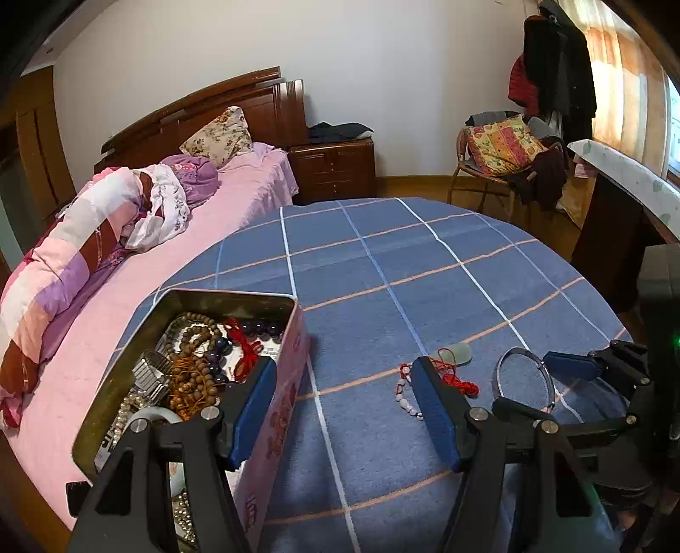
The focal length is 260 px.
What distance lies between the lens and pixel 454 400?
80 mm

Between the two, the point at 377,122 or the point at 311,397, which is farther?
the point at 377,122

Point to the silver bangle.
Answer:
(525, 374)

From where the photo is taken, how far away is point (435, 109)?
1.530m

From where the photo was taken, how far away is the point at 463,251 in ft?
0.935

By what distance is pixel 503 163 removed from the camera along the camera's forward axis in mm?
1012

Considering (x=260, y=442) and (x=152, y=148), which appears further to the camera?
(x=152, y=148)

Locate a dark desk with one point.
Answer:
[612,238]

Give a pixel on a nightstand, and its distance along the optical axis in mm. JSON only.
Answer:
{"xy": [336, 166], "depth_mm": 1491}

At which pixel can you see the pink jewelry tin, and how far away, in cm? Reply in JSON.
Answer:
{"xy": [281, 409], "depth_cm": 15.2}

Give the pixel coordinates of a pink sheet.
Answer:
(85,340)

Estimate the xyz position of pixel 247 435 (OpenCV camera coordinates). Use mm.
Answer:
(-31, 46, 72)

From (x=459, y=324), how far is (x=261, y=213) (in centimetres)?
92.6

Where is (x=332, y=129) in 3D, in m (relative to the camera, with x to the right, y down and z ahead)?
(-0.071, -1.125, 1.534)

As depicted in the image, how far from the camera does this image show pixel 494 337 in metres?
0.200

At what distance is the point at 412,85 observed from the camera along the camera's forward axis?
1.410 meters

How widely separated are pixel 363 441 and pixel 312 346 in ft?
0.302

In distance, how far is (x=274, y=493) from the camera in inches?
5.08

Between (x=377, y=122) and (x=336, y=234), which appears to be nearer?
(x=336, y=234)

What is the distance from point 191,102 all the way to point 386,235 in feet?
6.400

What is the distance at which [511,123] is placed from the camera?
3.270 feet

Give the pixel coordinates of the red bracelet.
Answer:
(405, 404)

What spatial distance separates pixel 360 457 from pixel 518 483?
0.113 meters
